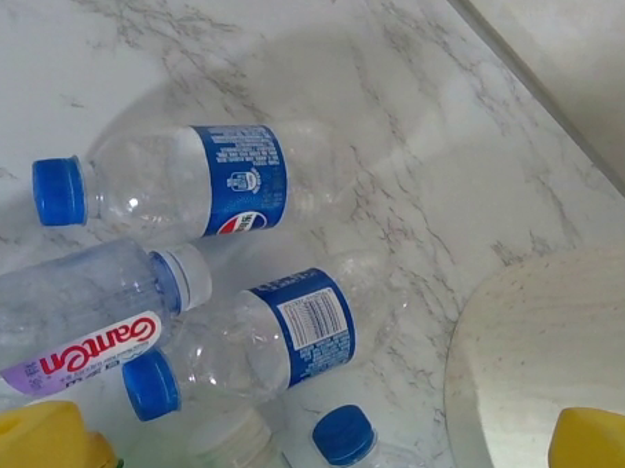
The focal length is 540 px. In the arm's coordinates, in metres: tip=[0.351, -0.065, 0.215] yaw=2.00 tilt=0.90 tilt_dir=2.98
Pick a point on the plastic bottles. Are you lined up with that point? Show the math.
Plastic bottles: pixel (247, 335)
Where the gripper would land if lowered straight down: (79, 388)
Offset right in the picture ~ 0.065 m
Offset up in the picture ~ 0.026 m
Picture right, in the arm's axes = (cos(yaw), sin(yaw)) = (cos(2.00), sin(2.00)) = (-0.416, 0.909)
Picture up, in the arm's axes = (-sin(yaw), cos(yaw)) = (-0.909, -0.416)
Move = offset right * picture right + offset up * picture up = 0.065 * (-0.416, 0.909) + 0.026 * (-0.909, -0.416) = (-0.051, 0.048) m
Goal = tip + move = (0.351, -0.065) + (-0.051, 0.048) = (0.300, -0.017) m
Distance to move = sqrt((-0.051)**2 + 0.048**2) = 0.070 m
Lined up (within 0.02 m)? 0.070 >= 0.02, so no
